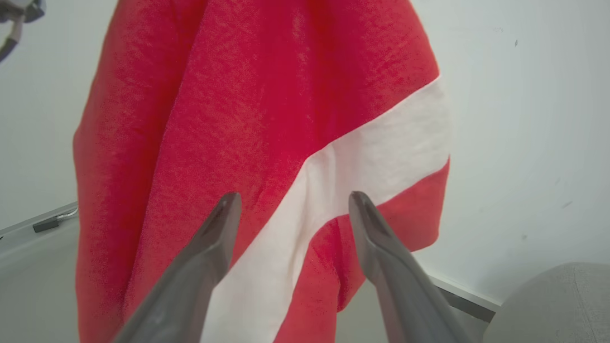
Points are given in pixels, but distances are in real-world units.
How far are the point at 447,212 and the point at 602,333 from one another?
33.6 cm

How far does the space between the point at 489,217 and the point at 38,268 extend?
1.104m

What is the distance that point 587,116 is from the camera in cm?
42.3

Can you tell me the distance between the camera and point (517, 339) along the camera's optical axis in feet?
1.181

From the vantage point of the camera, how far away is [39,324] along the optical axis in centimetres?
53.6

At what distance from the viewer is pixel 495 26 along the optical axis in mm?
458

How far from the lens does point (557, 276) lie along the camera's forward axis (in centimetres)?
37.6

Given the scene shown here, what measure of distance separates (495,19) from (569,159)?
0.893ft

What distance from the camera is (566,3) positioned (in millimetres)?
400

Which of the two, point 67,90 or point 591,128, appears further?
point 67,90

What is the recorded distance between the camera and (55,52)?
59.7 centimetres

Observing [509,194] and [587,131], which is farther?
[509,194]

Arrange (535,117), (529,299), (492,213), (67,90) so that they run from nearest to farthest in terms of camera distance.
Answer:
(529,299) < (535,117) < (492,213) < (67,90)

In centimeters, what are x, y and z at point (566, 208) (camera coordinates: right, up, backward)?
(48.1, -6.7, -47.2)

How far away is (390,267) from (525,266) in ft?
2.174

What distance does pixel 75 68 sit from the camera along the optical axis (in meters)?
0.649

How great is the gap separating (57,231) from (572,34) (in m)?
1.272

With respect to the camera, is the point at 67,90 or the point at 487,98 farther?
the point at 67,90

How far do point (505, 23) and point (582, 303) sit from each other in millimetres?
436

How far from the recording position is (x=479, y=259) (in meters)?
0.585

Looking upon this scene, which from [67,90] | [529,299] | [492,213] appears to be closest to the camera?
[529,299]

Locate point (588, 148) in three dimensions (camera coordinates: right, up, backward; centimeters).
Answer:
(47.7, 4.0, -43.3)

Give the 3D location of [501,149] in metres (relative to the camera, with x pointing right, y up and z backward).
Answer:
(0.371, 0.043, -0.504)
